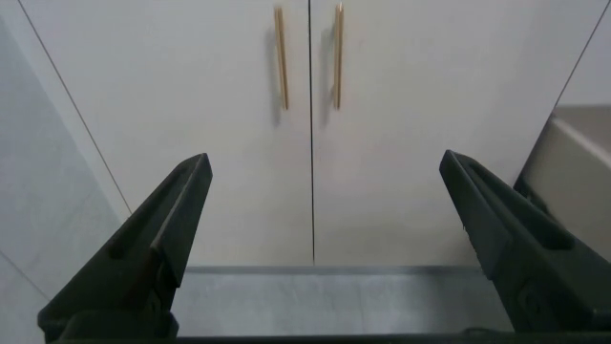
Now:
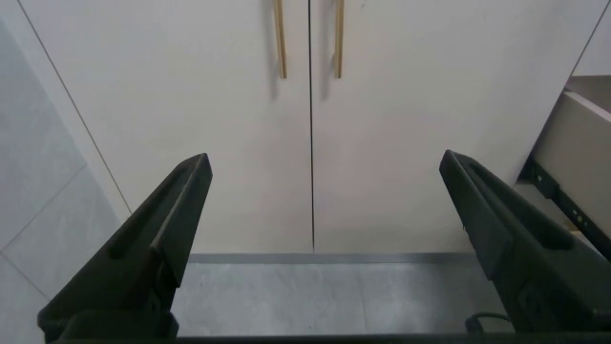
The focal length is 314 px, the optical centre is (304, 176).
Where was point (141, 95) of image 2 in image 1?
[150, 120]
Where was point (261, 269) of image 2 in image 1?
[262, 280]
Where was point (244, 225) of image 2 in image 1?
[247, 239]
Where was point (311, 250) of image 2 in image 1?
[311, 262]
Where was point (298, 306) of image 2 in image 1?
[298, 316]
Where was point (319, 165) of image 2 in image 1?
[319, 184]
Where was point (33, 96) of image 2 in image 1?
[48, 121]
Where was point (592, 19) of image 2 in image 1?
[575, 54]
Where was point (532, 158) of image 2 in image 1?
[522, 178]
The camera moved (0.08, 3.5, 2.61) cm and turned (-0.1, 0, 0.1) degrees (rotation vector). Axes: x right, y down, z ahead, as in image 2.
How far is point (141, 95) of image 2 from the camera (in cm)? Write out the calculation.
In image 1: (150, 120)
Lens distortion: small
Without the rotation = (150, 120) rotated by (0.1, 0, -0.1) degrees = (150, 120)
Parallax in y = 120 - 95 = 25 px
Pixels from centre = 120 - 176 = -56 px
Depth = (focal length * move down - pixels from centre * move ahead) / parallax = (314 * 3.5 - (-56) * 2.61) / 25 = (1099 - (-146.16)) / 25 = 1245.16 / 25 = 49.8 cm
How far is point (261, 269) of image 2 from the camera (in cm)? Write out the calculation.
In image 1: (262, 280)
Lens distortion: small
Without the rotation = (262, 280) rotated by (0.1, 0, -0.1) degrees = (262, 279)
Parallax in y = 279 - 269 = 10 px
Pixels from centre = 279 - 176 = 103 px
Depth = (focal length * move down - pixels from centre * move ahead) / parallax = (314 * 3.5 - 103 * 2.61) / 10 = (1099 - 268.83) / 10 = 830.17 / 10 = 83.0 cm
